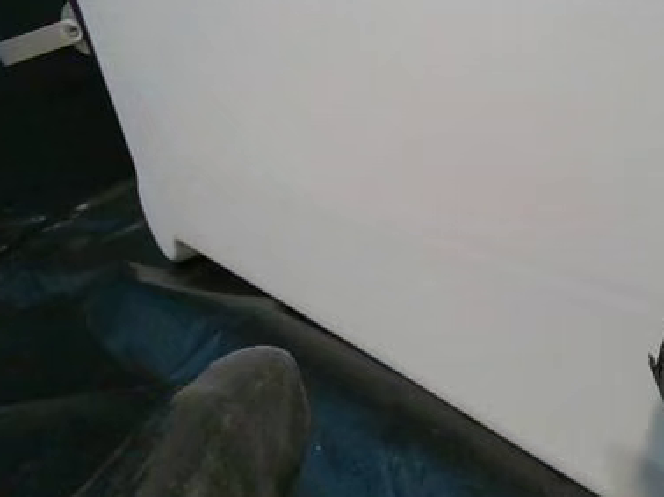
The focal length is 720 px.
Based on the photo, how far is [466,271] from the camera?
20.0 centimetres

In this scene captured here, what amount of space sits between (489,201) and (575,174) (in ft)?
0.111

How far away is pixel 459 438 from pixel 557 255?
126mm

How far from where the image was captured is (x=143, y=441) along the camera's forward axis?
0.245 ft

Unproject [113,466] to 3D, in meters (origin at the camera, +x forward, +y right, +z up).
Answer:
(0.073, -0.021, -0.022)

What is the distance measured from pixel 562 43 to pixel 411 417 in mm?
191

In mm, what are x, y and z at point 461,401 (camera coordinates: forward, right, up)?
(237, 44, -52)

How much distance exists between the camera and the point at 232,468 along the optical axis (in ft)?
0.241

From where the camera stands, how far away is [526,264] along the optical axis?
173mm

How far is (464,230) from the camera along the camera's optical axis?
0.190 metres

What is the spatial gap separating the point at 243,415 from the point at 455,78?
10.8cm

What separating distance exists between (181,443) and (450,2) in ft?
0.373

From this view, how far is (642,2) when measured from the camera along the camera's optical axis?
11.0 centimetres

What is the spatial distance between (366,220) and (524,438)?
0.086 m

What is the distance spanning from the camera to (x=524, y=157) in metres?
0.155

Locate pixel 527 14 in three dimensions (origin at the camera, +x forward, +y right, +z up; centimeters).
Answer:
(13.3, 3.7, 4.4)

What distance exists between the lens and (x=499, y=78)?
0.489 feet

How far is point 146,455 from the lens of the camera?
7.1cm
